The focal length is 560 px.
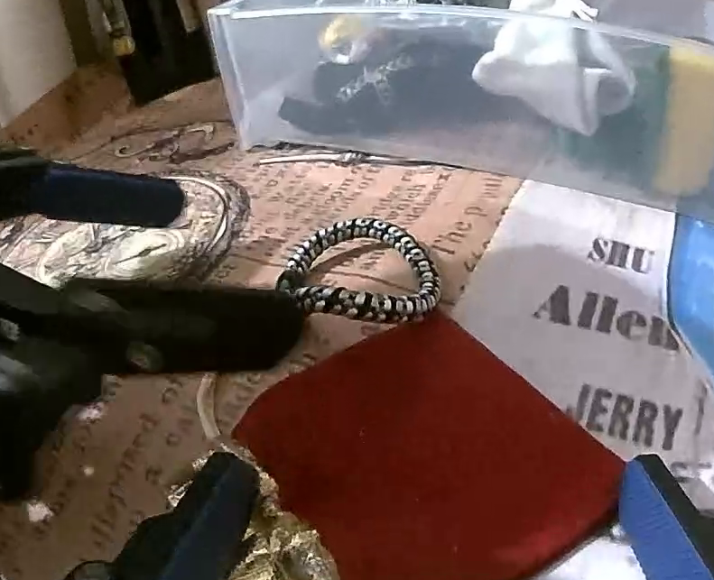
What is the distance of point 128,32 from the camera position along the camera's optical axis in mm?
371

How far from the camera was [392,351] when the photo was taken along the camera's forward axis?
14.8 centimetres

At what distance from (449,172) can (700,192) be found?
0.106 meters

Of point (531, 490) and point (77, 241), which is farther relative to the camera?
point (77, 241)

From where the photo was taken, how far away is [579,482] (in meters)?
0.108

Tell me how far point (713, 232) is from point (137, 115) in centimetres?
37.2

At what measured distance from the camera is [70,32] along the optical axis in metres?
0.400

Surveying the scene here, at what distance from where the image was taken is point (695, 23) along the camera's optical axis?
0.852ft

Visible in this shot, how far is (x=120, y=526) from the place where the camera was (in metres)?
0.126

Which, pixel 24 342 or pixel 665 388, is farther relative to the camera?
pixel 665 388

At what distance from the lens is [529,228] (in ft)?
0.641

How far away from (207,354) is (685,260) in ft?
0.528

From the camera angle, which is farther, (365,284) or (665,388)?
(365,284)

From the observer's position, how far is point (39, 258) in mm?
229

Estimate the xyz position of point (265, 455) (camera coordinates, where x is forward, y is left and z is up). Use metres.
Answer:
(0.128, 0.022, -0.039)

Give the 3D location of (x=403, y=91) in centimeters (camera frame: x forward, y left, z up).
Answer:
(22.3, -1.8, 8.3)

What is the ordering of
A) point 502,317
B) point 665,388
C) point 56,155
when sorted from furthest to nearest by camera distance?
point 56,155
point 502,317
point 665,388

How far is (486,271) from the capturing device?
0.179 metres

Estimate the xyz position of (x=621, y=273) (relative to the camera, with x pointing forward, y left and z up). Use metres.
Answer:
(0.170, -0.087, 0.006)

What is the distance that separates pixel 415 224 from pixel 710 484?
13.8 cm

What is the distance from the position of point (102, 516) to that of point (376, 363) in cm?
8.6

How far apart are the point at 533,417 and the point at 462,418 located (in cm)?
1.7

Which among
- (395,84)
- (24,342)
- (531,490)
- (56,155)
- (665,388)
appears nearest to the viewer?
(24,342)
